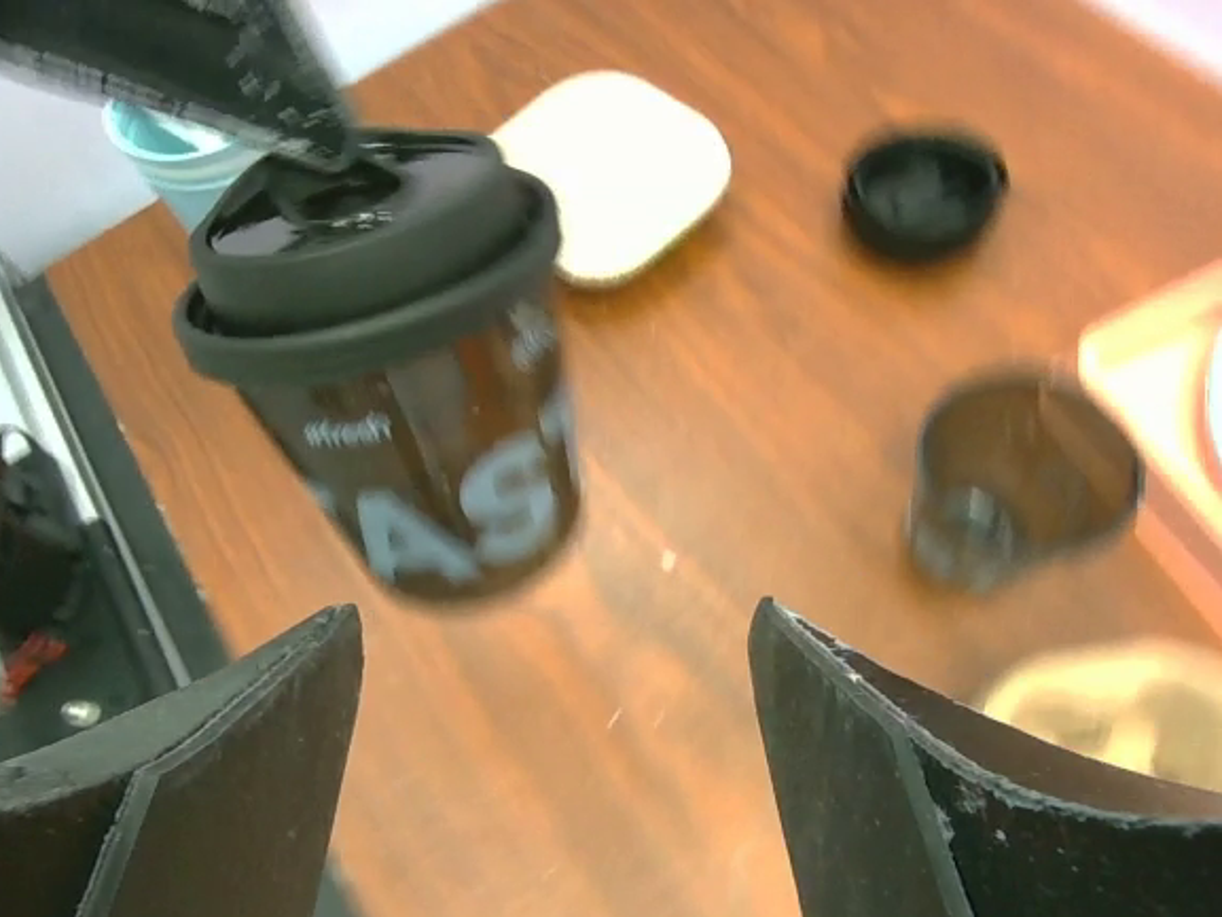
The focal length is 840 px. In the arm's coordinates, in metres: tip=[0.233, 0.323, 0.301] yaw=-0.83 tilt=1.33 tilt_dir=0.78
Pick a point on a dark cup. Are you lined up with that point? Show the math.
Dark cup: pixel (1026, 475)
Going straight down, the gripper lands at: (652, 810)
Offset right in the picture ≈ 0.190 m
Offset up in the picture ≈ 0.145 m
Picture right, in the arm's axes = (cos(yaw), sin(yaw)) = (cos(-0.83), sin(-0.83)) = (0.675, -0.738)
Picture up, in the arm's axes = (-sin(yaw), cos(yaw)) = (0.738, 0.675)
Move = offset right × picture right + offset up × picture up = 0.190 × (0.675, -0.738) + 0.145 × (0.738, 0.675) = (0.235, -0.042) m
New position = tip + move = (0.233, 0.323) + (0.235, -0.042) = (0.468, 0.281) m
Distance to move = √(0.235² + (-0.042)²) = 0.239 m
Lined up (within 0.02 m)? 0.239 ≥ 0.02, so no
